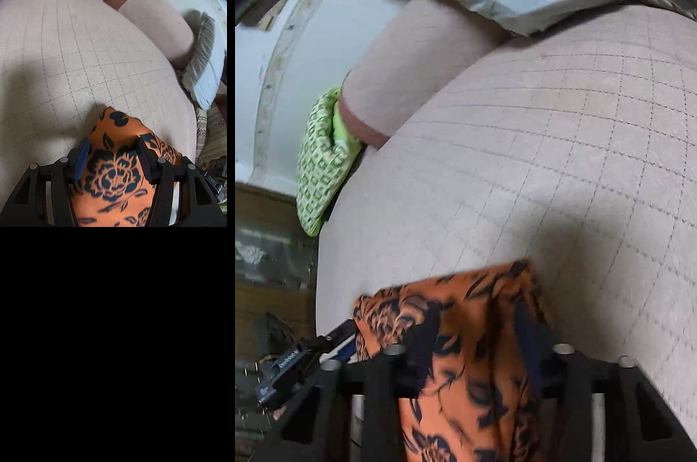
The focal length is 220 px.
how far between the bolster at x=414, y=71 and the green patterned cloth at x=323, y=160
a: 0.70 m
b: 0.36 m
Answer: b
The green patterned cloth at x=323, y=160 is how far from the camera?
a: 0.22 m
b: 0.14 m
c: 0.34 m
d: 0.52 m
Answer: d
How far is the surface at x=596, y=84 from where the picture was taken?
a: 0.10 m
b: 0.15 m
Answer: b
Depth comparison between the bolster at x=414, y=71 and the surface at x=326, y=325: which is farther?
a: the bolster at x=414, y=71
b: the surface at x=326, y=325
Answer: b
